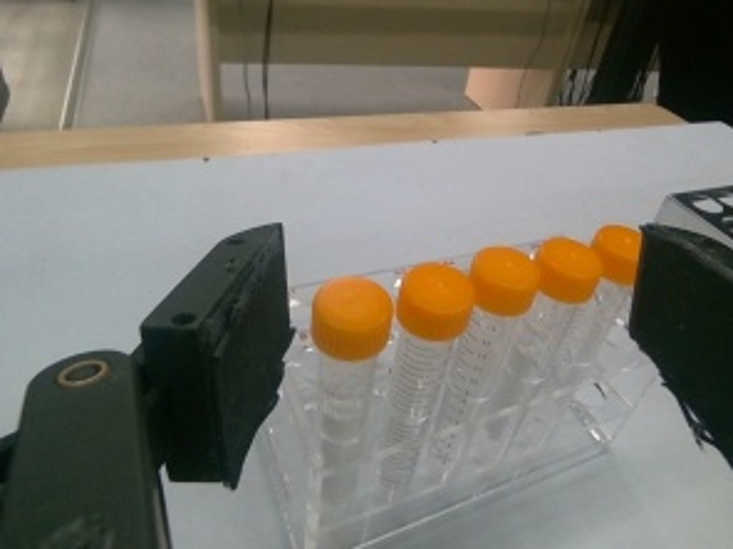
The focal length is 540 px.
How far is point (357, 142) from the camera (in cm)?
51.4
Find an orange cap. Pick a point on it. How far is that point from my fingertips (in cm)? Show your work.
Where the fingertips would meet: pixel (453, 261), depth ≈ 11.2 cm
Orange cap: pixel (352, 300), depth ≈ 13.8 cm
Forward = object depth - fingertip depth = 13.8 - 11.2 = 2.6 cm
Right of the fingertips ≈ -2.3 cm
Down from the fingertips ≈ 1.0 cm
Straight-line distance = √(forward² + right² + down²) = √(2.6² + (-2.3)² + 1.0²) = 3.6 cm
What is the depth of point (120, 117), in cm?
188.4
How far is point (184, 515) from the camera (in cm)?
20.6
